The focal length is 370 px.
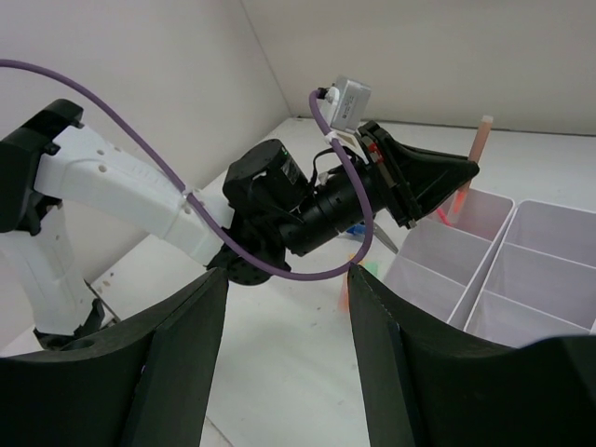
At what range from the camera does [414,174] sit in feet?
1.18

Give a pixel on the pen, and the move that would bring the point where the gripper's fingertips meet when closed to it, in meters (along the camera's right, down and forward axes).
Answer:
(478, 149), offset (0.188, -0.098, 0.226)

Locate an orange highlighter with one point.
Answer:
(344, 291)

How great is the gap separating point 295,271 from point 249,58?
677 mm

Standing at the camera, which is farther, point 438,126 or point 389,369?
point 438,126

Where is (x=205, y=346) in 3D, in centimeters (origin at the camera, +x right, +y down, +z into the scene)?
(-2.9, 3.8, 11.4)

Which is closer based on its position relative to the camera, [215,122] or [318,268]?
[318,268]

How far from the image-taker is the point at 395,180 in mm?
348

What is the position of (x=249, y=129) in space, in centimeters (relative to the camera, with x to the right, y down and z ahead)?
(-14.6, -27.7, 106.2)

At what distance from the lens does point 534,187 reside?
567 millimetres

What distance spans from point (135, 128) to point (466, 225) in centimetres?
73.3

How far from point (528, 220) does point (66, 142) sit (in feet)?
1.51

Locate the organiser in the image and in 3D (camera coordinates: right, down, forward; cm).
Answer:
(521, 270), at (23.3, 4.7, 38.2)

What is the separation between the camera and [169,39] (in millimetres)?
848

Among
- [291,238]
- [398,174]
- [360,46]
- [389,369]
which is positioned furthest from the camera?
[360,46]

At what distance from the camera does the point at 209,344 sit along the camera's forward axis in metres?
0.12

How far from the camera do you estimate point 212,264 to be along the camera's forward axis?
1.279 ft

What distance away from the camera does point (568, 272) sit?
346mm

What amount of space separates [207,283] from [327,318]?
42.9cm

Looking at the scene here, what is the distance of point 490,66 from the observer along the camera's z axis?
65.9 centimetres
